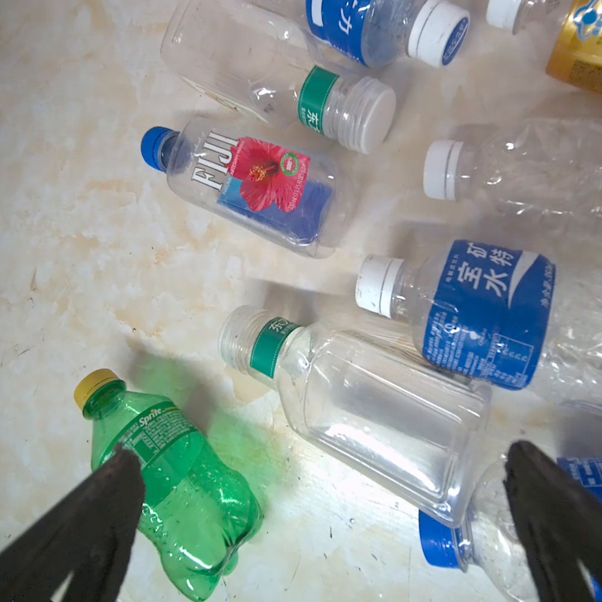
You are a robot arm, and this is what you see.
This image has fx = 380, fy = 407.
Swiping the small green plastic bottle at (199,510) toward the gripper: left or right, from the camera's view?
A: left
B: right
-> B: right
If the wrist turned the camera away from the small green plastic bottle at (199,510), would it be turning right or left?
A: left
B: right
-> B: right
